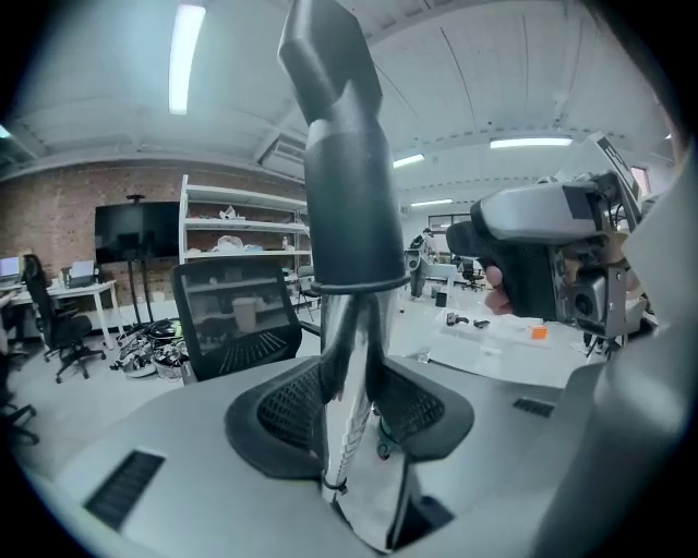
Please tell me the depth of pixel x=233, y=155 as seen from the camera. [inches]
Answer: The camera is 83.5 inches from pixel x=233, y=155.
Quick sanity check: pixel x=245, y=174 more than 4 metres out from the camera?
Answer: Nope.
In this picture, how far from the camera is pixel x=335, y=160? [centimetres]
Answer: It's about 6.9 centimetres away.
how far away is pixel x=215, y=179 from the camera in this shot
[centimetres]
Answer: It's 199.6 centimetres away.
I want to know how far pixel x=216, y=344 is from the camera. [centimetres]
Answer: 48.3 centimetres, roughly.
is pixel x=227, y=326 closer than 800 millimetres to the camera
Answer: Yep.
